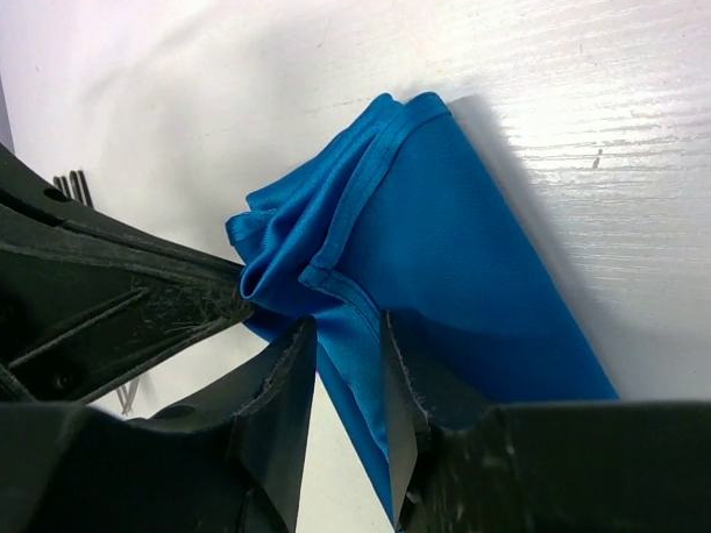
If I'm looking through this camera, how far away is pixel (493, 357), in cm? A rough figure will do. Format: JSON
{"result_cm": 14}
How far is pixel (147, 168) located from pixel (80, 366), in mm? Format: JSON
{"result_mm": 186}
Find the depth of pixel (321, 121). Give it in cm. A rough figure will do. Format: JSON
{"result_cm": 19}
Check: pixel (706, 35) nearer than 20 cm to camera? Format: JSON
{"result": true}
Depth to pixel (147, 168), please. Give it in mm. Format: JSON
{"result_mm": 310}
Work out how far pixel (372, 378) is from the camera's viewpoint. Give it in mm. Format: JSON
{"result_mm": 163}
